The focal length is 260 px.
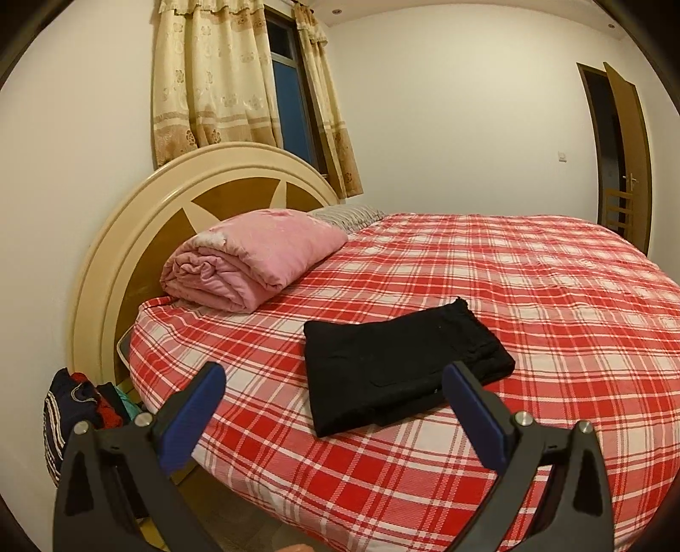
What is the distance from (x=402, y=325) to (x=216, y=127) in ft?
3.403

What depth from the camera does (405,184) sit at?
1769 mm

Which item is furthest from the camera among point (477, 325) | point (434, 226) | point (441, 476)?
point (434, 226)

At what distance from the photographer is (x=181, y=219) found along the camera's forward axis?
74.5 cm

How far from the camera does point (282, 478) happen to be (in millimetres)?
224

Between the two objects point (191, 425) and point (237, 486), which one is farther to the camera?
point (237, 486)

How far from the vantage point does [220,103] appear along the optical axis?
2.839 feet

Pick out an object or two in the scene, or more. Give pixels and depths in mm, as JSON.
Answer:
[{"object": "pants", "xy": [400, 364], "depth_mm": 313}]

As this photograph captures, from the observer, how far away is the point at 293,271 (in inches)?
22.51

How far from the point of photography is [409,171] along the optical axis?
1729 millimetres

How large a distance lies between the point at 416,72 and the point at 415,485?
2319 millimetres

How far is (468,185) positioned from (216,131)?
1.682m

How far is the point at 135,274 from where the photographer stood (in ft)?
2.027

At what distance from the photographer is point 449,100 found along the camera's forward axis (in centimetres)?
143.9

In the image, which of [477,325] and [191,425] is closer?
[191,425]

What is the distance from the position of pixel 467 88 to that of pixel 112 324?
2.466 metres

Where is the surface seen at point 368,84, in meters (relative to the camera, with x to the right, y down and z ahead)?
(0.287, -1.612, 1.581)

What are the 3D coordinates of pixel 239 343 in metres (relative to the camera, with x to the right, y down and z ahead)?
(-0.167, 0.099, 0.439)
